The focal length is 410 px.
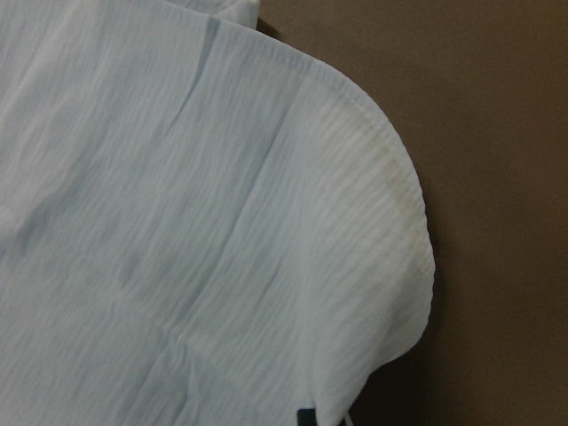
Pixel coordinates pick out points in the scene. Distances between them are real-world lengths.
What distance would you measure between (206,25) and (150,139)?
0.254 ft

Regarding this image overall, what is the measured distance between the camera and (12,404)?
0.258 m

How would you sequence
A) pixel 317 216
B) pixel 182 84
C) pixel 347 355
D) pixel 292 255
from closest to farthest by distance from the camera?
pixel 347 355, pixel 317 216, pixel 292 255, pixel 182 84

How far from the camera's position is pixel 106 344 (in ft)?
0.804

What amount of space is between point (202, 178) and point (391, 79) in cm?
11.9

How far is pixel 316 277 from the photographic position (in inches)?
7.01

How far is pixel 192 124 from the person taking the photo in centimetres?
24.5

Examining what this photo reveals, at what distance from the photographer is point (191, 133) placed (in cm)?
24.4

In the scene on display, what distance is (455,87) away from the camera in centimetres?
20.9

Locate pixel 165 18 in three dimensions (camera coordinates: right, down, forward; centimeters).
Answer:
(-7.6, -12.3, 26.0)

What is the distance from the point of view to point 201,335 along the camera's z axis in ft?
0.750

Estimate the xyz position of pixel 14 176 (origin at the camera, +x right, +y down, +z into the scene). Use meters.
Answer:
(-0.182, -0.024, 0.276)

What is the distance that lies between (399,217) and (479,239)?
0.160ft

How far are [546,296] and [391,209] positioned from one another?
8.3cm

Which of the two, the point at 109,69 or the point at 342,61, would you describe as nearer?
the point at 342,61

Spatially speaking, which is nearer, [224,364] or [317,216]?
[317,216]

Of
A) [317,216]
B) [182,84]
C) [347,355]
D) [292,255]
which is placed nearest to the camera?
[347,355]

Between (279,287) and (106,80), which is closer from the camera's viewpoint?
(279,287)

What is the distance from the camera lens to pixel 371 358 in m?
0.157

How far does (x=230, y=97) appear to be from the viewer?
24.0 centimetres

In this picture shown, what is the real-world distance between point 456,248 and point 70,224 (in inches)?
9.00

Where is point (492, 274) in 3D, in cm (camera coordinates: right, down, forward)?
(9.8, 3.0, 19.4)

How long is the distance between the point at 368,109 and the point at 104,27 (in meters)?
0.189
